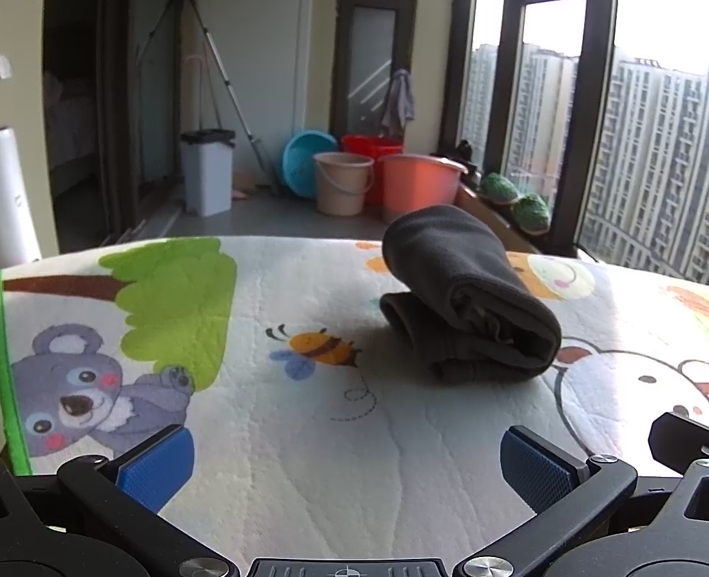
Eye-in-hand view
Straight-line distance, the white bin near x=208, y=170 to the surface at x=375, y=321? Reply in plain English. They're about 189.4 cm apart.
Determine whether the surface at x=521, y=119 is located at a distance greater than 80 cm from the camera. Yep.
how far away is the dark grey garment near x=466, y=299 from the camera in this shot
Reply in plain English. That's 31.9 cm.
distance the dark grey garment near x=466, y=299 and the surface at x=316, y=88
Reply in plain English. Best guess: 245.7 cm.
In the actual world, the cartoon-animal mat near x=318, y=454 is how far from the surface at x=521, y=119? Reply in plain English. 194.4 cm or so.
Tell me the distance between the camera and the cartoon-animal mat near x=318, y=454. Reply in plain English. Roughly 27.2 cm from the viewpoint.
